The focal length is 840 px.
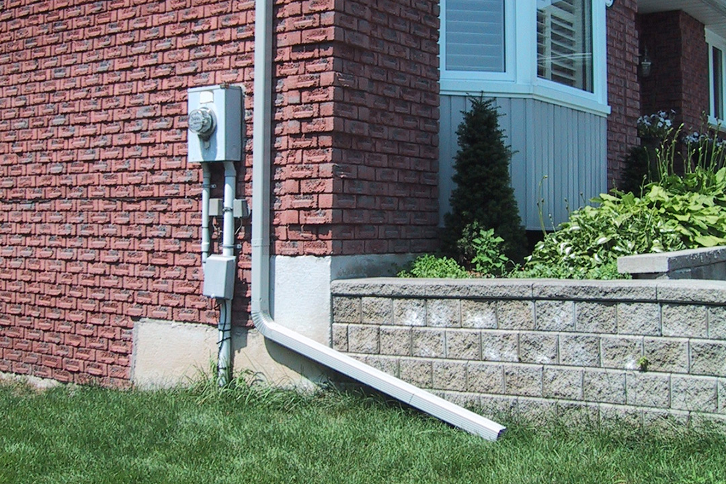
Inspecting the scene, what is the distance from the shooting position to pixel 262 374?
218 inches

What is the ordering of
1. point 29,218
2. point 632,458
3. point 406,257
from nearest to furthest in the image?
point 632,458
point 406,257
point 29,218

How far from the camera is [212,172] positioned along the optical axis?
5.81m

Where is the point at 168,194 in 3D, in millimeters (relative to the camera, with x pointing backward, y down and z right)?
(-6039, -343, -1406)

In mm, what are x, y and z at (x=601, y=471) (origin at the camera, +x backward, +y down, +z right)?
(-3783, 1039, 1082)

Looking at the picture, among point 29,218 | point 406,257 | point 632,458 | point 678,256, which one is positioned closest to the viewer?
point 632,458

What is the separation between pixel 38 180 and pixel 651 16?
8221mm

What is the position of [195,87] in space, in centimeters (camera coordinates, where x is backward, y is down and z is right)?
(-581, -107, -116)

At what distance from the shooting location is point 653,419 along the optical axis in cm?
439

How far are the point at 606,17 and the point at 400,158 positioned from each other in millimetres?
3365

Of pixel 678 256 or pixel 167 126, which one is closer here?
pixel 678 256

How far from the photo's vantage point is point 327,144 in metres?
5.30

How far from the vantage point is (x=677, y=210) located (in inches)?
240

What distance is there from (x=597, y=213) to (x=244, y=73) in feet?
8.73

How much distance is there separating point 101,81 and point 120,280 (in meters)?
1.55

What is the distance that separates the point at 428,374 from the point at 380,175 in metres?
1.41

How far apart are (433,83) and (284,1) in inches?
50.7

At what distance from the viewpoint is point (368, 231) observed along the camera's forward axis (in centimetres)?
556

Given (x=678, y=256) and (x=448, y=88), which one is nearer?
(x=678, y=256)

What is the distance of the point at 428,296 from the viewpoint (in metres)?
5.03

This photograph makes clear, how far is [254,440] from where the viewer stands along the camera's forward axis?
4395 millimetres

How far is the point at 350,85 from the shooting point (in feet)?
17.7

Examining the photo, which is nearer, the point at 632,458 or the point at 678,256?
the point at 632,458
